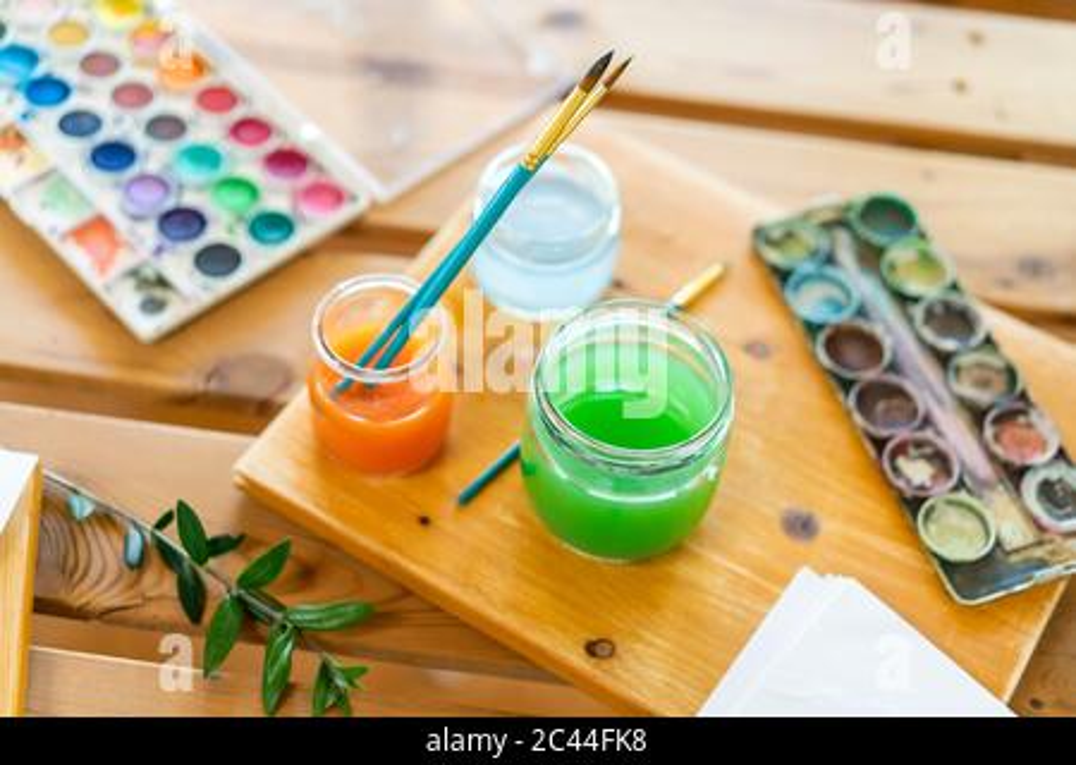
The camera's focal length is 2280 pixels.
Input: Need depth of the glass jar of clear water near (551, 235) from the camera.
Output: 84.8 cm
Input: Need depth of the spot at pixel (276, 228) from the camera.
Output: 88.6 cm
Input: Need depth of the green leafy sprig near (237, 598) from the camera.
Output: 79.3 cm
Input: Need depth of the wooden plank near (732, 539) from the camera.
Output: 81.2 cm
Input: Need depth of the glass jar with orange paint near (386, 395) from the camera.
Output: 80.0 cm
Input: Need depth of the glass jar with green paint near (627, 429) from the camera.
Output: 79.1 cm
